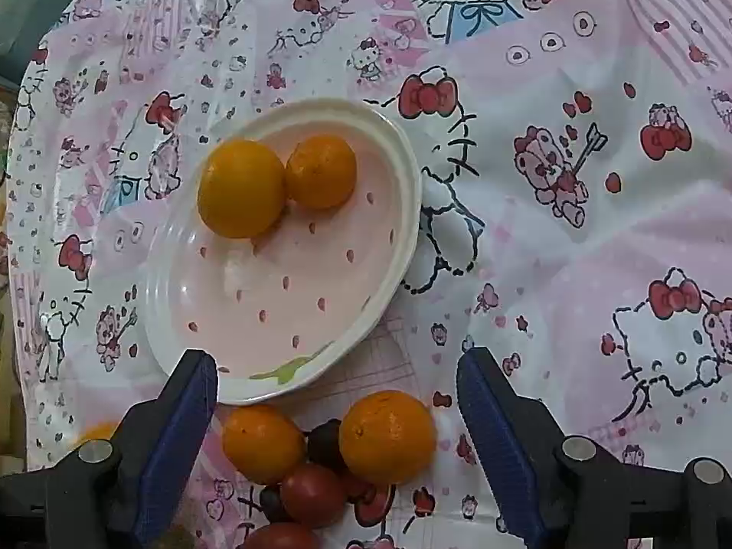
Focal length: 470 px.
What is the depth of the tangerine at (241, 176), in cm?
29.0
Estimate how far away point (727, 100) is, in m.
0.17
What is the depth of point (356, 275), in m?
0.26
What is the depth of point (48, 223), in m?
0.42
